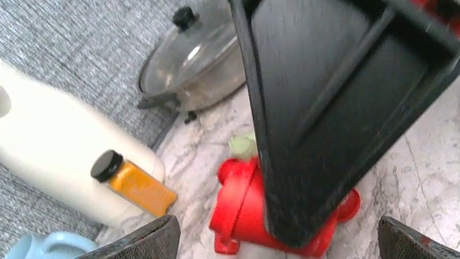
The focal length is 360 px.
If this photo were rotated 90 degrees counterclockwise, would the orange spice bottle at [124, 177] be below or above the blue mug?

Above

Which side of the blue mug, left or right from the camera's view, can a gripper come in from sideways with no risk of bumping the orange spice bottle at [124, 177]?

Left

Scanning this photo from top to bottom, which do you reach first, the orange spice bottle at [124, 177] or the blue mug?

The orange spice bottle

